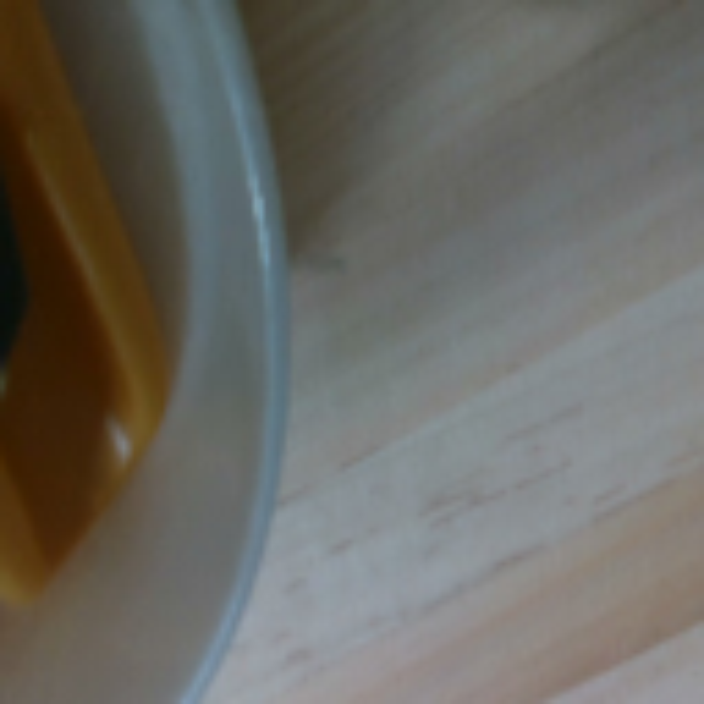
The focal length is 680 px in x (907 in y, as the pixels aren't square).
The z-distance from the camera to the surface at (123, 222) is 104 mm.
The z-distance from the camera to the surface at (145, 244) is 105 mm.
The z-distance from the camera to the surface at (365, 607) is 147 mm.
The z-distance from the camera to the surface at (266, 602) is 146 mm.
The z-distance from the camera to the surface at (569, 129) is 114 mm.
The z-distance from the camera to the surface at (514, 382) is 130 mm.
